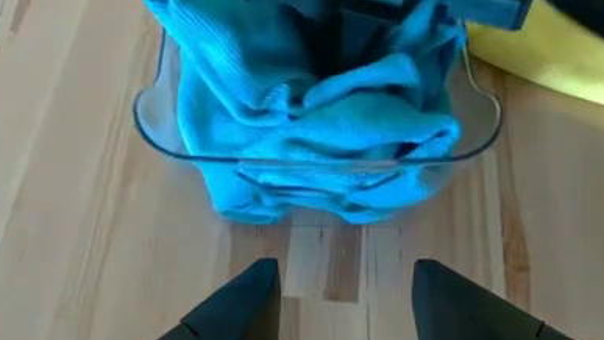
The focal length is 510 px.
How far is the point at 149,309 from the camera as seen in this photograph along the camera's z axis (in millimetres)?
292

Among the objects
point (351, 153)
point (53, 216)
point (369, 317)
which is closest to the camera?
point (351, 153)

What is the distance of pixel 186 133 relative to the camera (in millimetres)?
267

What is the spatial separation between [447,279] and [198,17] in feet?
0.66

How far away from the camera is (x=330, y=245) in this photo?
311mm

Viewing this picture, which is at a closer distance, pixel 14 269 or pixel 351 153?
pixel 351 153

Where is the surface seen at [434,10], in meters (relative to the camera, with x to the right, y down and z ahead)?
(0.062, -0.074, 0.238)

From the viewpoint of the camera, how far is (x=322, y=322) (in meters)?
0.29

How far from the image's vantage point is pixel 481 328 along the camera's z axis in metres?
0.07

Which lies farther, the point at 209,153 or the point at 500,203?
the point at 500,203

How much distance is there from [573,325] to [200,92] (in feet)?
0.82

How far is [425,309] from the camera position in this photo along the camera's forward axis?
0.310 feet

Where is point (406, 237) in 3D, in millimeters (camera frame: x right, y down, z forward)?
(65, 43, 314)

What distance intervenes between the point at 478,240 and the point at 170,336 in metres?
0.28

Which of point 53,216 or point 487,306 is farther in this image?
point 53,216

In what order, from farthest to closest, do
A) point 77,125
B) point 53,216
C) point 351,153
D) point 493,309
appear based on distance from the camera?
point 77,125 → point 53,216 → point 351,153 → point 493,309

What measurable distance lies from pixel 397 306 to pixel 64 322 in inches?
7.64

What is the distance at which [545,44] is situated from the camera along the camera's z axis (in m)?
0.35

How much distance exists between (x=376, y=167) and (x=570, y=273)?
155 mm

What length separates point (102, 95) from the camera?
36.2cm

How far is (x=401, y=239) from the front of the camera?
31.4cm

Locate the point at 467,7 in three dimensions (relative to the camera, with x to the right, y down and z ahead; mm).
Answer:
(72, -71, 223)

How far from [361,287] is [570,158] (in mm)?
172
